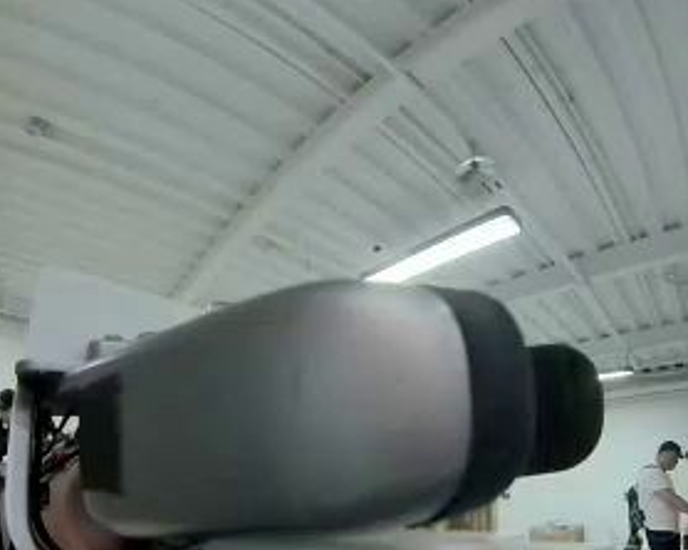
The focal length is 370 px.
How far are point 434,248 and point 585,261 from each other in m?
1.244

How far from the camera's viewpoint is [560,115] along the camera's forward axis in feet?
5.471

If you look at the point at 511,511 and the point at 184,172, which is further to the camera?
the point at 511,511

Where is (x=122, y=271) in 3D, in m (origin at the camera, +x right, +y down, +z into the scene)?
(-1.970, -0.131, 3.295)

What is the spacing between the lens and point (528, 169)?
2.017 meters

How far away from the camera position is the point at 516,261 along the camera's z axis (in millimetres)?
2706

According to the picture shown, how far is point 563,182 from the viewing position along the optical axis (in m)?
2.020

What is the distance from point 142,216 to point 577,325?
390.5cm

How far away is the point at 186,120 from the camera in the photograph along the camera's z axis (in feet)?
6.545

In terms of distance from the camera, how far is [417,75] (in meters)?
1.468

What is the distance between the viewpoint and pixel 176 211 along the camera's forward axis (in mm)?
2619

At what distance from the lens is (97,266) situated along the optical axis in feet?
10.536

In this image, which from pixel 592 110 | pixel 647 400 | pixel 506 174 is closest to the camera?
pixel 592 110

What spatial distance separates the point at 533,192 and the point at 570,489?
4.014m

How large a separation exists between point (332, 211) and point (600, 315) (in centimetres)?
250.8

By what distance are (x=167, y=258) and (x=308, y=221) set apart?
4.299ft

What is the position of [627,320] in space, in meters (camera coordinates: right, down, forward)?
(2.756, 0.266, 3.105)

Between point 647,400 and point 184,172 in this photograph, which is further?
point 647,400

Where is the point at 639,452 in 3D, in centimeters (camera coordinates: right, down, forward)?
(364.7, 191.4, 336.9)

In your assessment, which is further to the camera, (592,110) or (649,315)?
(649,315)

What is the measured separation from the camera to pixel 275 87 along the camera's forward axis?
1820 millimetres

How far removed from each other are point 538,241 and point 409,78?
58.15 inches

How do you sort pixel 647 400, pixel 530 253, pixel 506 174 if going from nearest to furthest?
1. pixel 506 174
2. pixel 530 253
3. pixel 647 400
